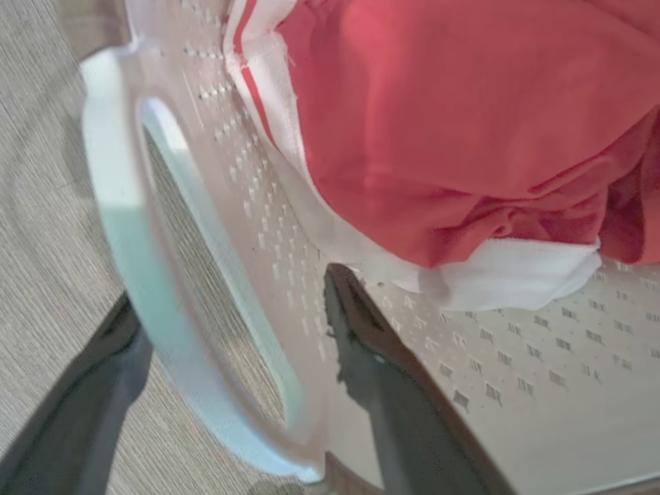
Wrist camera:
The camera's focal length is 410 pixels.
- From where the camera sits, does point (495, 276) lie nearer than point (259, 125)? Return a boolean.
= false
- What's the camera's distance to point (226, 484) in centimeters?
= 34.3
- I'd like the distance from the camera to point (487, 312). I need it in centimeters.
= 19.7
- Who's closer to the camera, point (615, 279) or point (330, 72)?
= point (330, 72)
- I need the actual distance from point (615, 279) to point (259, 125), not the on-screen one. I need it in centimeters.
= 16.7
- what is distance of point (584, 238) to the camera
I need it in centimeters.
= 18.2
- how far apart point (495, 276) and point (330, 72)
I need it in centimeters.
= 10.8
